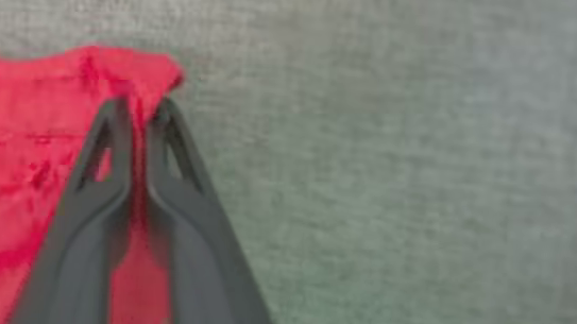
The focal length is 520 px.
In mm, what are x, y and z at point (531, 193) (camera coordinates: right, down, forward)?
(48, 6, 125)

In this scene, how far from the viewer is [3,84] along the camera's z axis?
10.3cm

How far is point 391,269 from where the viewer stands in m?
0.12

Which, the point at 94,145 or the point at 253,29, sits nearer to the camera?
the point at 94,145

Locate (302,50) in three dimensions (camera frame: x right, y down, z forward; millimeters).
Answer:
(3, -24, 116)

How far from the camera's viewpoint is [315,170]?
0.12 m

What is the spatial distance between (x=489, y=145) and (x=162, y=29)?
0.237 feet

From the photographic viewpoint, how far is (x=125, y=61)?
0.11m

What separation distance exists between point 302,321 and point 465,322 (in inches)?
1.28

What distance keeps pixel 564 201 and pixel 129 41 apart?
96mm

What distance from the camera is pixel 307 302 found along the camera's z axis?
0.12 metres

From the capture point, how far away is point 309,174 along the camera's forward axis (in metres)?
0.12

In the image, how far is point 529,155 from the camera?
12.4 cm

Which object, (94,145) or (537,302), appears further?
(537,302)

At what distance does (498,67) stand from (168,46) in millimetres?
69

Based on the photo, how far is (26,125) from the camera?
105 millimetres

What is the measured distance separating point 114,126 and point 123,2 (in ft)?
0.12

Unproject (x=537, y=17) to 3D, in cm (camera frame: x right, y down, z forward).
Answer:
(5.1, -3.1, 12.4)

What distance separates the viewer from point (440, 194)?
0.399 feet
